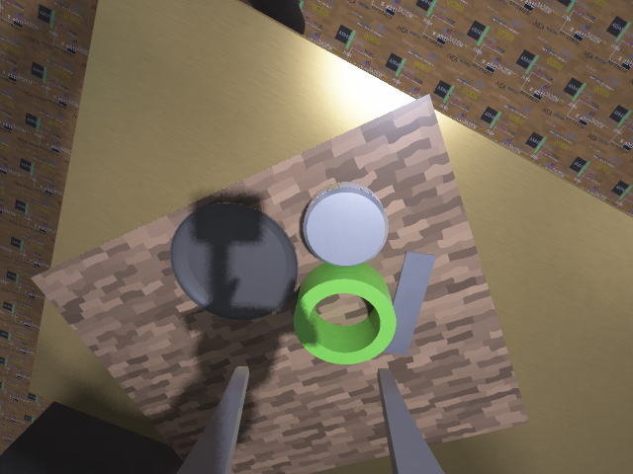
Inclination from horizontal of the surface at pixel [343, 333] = 90°
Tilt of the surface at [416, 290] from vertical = 90°
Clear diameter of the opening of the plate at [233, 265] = 5.7 inches
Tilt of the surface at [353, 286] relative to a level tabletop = 0°
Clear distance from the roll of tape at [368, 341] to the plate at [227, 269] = 0.3 inches
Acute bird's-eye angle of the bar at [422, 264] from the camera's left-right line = 83°
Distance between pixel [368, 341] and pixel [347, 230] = 5.1 inches
